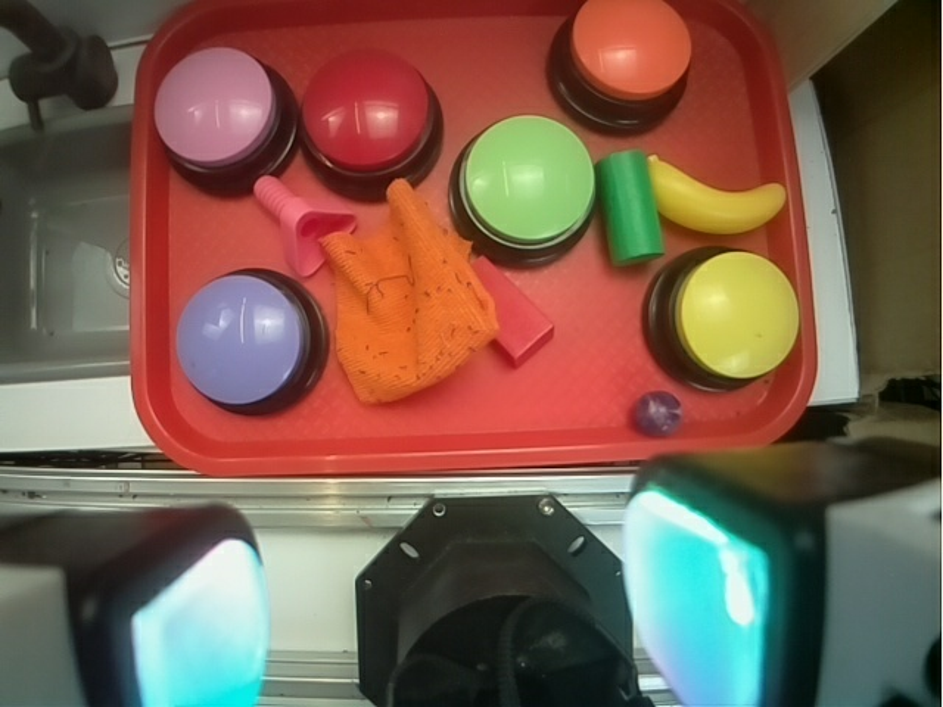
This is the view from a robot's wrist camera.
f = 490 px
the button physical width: 7.4 cm
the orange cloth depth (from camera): 26.6 cm
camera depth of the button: 25.6 cm
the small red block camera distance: 27.3 cm
